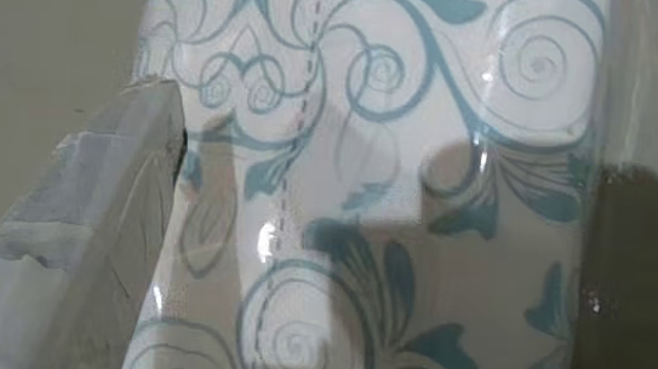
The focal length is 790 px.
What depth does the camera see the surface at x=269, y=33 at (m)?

0.149 m

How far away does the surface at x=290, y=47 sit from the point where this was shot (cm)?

14.5 cm

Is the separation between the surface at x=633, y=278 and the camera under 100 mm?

no

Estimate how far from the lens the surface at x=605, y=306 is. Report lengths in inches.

6.1 in

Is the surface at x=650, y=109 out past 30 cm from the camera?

no

